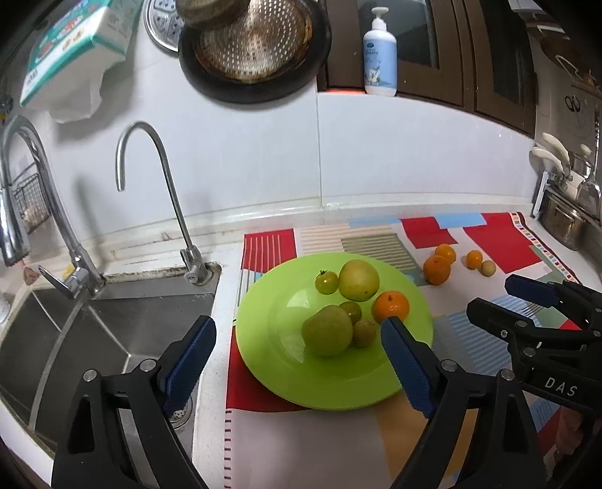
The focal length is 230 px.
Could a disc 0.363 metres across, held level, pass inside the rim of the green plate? no
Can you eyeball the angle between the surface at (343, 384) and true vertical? 70°
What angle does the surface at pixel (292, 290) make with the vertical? 77°
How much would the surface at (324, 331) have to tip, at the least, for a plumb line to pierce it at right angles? 38°
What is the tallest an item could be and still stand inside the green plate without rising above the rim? 0.016 metres
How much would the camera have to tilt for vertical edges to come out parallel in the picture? 34°
